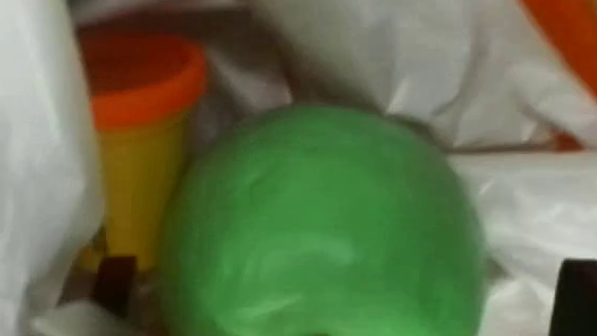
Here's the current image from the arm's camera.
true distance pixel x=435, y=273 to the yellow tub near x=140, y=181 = 76 millimeters
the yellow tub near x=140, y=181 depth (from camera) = 197 millimeters
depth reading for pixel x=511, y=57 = 208 millimeters
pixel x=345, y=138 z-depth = 183 millimeters
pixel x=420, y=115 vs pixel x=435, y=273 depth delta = 30 millimeters
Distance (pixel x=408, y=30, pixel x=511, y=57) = 29 millimeters
